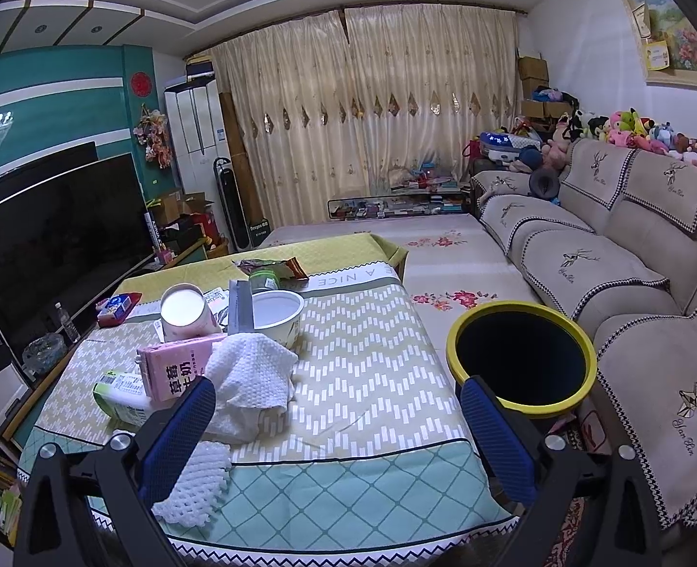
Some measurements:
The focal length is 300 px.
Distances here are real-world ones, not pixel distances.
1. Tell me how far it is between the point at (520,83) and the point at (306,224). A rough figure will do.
~104 inches.
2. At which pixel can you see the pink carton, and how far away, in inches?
(175,367), 9 inches
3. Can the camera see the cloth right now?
Yes.
